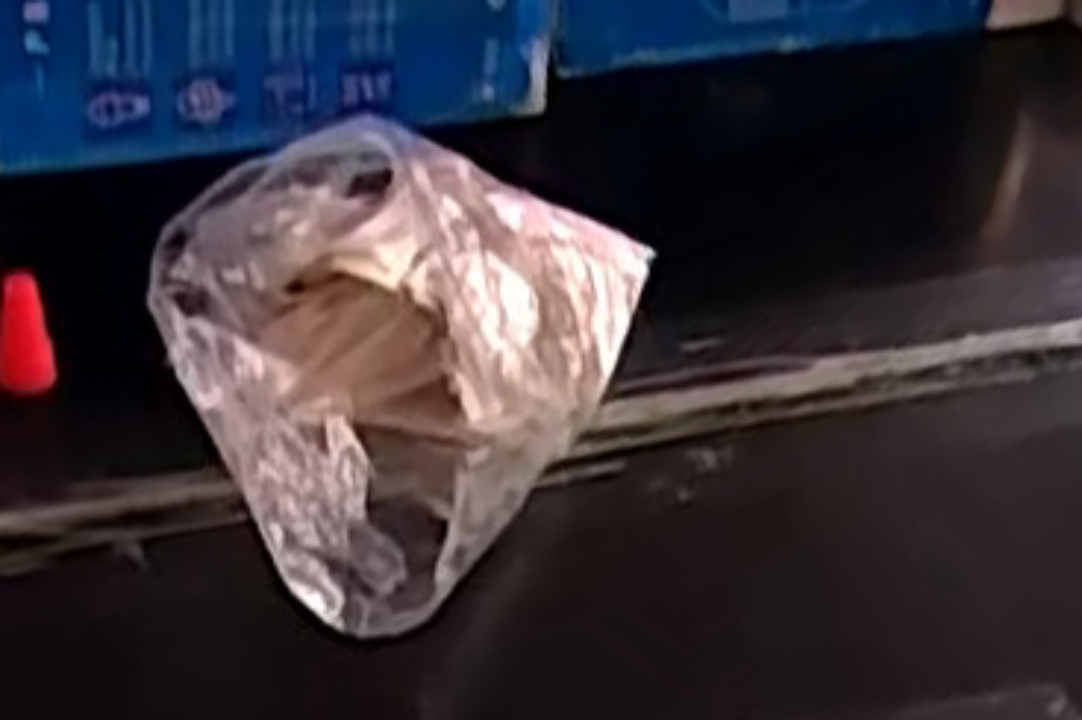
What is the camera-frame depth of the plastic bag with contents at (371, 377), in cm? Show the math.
Opposite edges: (618, 230), (312, 614)
Real size across the line of sight ≈ 16.2 cm
Apparent size = sqrt((618 - 312)^2 + (614 - 230)^2) = 491 px
Focal length ≈ 2020 px
Distance from the camera = focal length * real size / apparent size = 2020 * 16.2 / 491 = 66.6 cm
